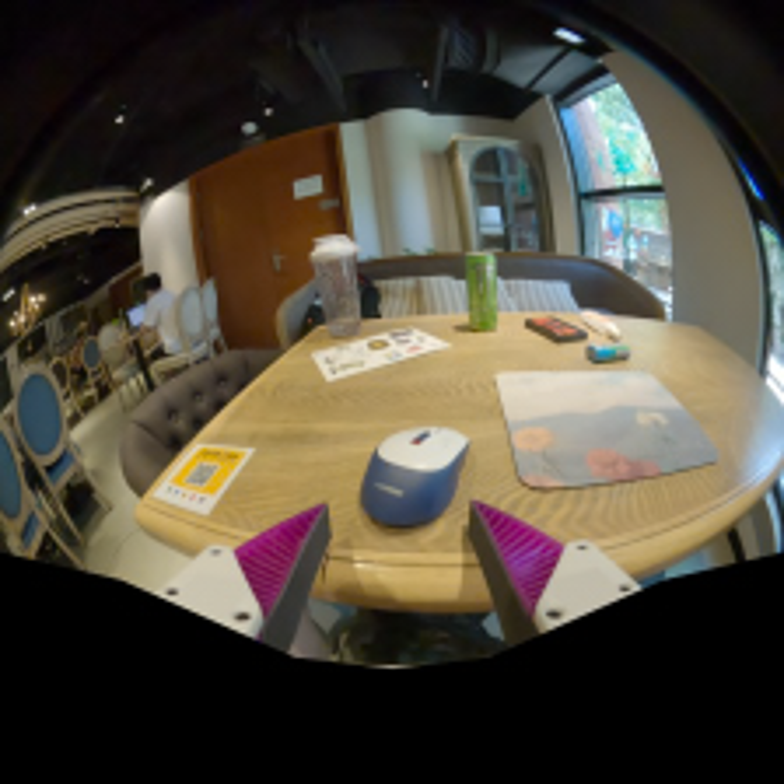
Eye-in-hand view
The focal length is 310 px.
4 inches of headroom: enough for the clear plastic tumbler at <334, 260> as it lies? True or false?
false
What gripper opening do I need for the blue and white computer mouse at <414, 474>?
2.4 inches
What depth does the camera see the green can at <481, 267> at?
20.1 inches
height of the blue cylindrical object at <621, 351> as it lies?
0.7 inches
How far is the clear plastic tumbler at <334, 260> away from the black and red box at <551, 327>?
17.2 inches
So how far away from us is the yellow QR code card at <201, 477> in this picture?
10.6 inches
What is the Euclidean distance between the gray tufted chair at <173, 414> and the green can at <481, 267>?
30.5 inches
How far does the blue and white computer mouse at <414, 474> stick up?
1.4 inches
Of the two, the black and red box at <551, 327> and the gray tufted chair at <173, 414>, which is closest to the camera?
the black and red box
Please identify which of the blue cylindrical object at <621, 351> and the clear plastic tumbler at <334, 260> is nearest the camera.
the blue cylindrical object
